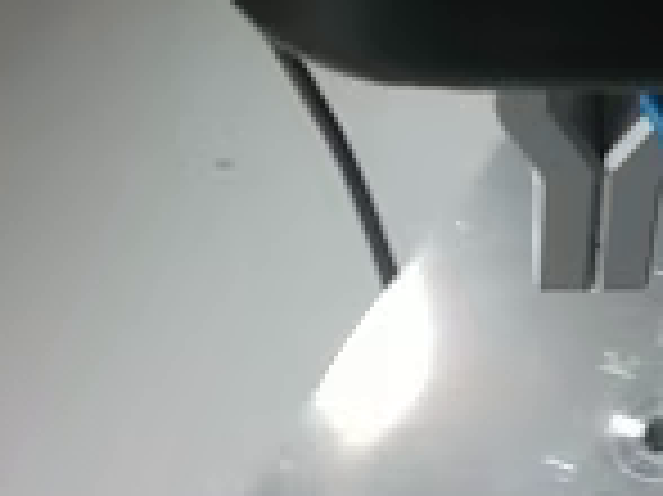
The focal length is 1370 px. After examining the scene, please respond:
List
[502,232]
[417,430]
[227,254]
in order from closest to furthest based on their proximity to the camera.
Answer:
1. [417,430]
2. [502,232]
3. [227,254]

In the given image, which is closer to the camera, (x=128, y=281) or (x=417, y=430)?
(x=417, y=430)

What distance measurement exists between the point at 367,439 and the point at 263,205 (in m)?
1.17

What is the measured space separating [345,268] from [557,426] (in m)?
1.06

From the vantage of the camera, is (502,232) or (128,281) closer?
(502,232)

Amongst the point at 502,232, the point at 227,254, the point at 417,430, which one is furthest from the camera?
the point at 227,254

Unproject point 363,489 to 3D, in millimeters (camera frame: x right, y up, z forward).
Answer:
(5, -38, 218)

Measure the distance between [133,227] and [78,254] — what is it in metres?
0.06

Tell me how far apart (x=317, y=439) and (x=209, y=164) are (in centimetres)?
124.9

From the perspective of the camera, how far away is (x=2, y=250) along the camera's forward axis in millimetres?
1524

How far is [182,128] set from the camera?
1.53 metres

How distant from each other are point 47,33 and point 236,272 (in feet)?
2.03

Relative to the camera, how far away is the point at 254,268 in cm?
132.6

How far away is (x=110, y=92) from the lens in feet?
5.40

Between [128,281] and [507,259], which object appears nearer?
[507,259]

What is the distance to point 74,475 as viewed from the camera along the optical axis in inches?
49.01

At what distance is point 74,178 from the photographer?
5.105 feet

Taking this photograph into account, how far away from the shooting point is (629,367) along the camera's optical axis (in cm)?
21.1

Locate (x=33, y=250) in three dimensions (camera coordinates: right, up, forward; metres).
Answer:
(-0.312, -0.001, 1.499)

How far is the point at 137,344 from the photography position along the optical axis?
132.4 cm

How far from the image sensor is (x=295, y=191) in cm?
137.5

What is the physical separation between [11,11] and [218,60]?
433 millimetres

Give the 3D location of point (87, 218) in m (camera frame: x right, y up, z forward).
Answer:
(-0.256, 0.032, 1.497)
